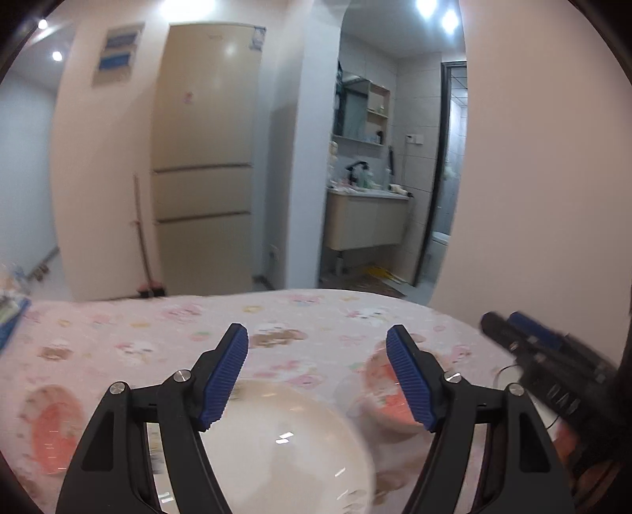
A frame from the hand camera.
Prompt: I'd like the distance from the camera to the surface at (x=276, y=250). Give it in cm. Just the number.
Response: 165.8

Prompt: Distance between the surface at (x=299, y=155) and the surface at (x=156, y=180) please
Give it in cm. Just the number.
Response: 78.4

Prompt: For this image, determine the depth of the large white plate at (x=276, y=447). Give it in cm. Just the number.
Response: 19.5

